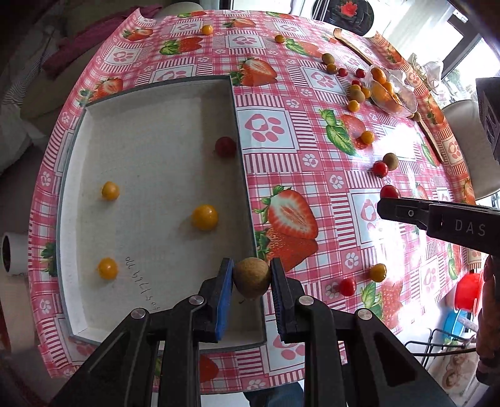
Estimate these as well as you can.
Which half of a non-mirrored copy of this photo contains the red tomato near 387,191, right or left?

right

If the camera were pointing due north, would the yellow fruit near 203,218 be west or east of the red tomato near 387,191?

west

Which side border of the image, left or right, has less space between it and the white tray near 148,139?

left

